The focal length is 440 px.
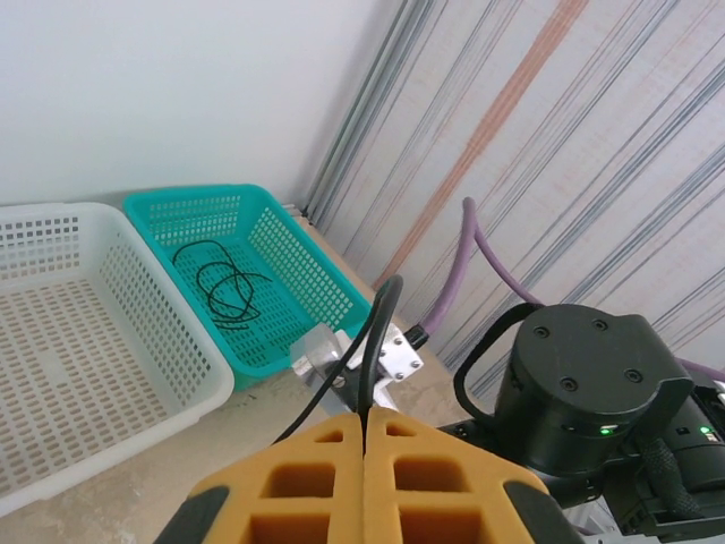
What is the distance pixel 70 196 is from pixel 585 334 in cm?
76.0

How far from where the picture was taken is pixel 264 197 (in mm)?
807

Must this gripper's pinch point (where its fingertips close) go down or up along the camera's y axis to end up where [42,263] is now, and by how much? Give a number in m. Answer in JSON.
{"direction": "up", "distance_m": 0.042}

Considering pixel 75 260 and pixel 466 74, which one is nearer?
pixel 75 260

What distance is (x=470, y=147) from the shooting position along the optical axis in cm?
79.6

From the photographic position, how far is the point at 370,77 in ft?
2.87

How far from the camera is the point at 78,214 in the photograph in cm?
59.0

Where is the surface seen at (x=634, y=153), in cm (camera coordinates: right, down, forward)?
(40.7, -17.0, 64.2)

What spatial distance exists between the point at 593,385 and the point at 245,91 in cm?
75.0

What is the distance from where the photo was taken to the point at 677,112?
0.60m

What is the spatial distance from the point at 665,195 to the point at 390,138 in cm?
48.8

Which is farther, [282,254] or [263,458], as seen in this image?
[282,254]

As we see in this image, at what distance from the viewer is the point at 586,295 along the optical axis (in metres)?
0.72

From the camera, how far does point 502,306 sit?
82.1cm

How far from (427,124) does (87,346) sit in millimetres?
668

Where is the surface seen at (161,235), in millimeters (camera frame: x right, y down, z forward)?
(-322, -56, 720)

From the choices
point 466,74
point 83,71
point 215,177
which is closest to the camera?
point 83,71

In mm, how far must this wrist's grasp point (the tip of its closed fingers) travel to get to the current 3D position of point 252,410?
554

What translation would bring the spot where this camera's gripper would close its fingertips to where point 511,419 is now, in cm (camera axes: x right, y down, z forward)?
(7.0, 3.5, 11.0)

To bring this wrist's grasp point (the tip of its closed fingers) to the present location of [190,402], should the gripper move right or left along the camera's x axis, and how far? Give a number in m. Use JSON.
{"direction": "left", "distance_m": 0.204}

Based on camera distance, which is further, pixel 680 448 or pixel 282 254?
pixel 282 254

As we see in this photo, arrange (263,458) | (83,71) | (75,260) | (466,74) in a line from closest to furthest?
(263,458) < (83,71) < (75,260) < (466,74)

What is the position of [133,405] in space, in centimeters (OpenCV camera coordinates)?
(-27.3, 16.5, 53.1)

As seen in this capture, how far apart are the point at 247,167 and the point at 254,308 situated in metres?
0.33

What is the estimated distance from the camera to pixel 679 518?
0.694 feet

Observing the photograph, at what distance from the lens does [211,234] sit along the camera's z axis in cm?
79.7

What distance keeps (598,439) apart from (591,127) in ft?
2.05
